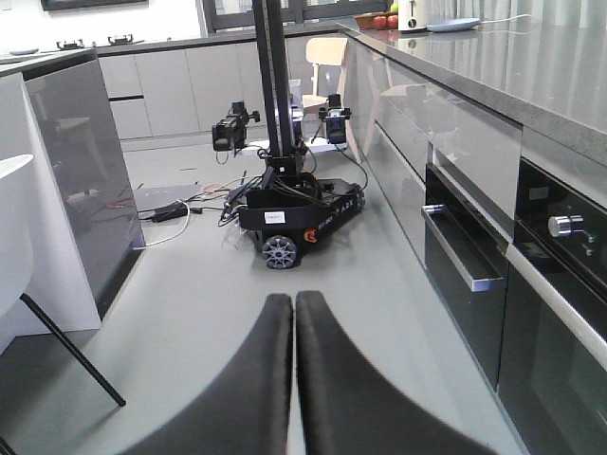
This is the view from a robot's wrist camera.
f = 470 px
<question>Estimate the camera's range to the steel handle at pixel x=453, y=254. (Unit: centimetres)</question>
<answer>119.6 centimetres</answer>
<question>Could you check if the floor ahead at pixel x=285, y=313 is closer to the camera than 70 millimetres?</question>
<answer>no</answer>
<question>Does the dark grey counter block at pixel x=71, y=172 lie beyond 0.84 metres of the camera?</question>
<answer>yes</answer>
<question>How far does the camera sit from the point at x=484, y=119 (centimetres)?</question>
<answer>95.0 centimetres</answer>
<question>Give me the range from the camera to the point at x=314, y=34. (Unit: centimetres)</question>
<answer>361.6 centimetres</answer>
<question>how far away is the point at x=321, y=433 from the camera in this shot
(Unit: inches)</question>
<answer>2.5 inches</answer>
